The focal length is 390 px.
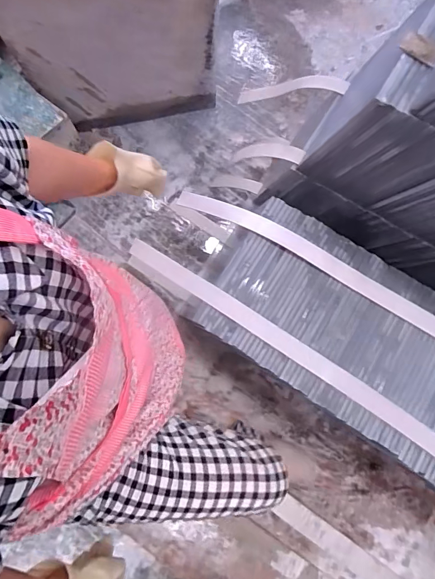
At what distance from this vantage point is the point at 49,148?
0.464m

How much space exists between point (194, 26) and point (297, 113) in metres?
0.526

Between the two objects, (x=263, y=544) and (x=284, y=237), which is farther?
(x=263, y=544)

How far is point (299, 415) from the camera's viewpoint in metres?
1.134

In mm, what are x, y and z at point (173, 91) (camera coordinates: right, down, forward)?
(-144, -649, 1190)

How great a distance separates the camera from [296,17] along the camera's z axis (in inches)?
51.13

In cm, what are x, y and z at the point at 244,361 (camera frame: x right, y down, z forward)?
(7.1, 18.7, 111.5)

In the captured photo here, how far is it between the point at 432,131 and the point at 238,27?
1.111 m

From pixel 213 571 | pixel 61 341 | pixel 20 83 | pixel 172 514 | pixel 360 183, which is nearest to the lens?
pixel 61 341

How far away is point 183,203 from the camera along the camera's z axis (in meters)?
0.911

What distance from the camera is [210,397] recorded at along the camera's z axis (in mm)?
1124

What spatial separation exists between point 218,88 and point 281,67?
24.4 centimetres

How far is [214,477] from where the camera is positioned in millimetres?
573

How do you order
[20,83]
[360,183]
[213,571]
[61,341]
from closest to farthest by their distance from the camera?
[61,341] → [360,183] → [20,83] → [213,571]

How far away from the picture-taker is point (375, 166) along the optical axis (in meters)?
0.664

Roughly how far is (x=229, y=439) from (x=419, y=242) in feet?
1.803

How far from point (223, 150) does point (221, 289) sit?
72.2 centimetres

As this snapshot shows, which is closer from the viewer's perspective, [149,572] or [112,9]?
[112,9]

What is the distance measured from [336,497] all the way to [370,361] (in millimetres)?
514

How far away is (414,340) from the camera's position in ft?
2.623

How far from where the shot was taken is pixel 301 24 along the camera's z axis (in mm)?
1305

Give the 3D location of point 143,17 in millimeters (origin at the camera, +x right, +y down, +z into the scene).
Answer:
(-182, -675, 875)
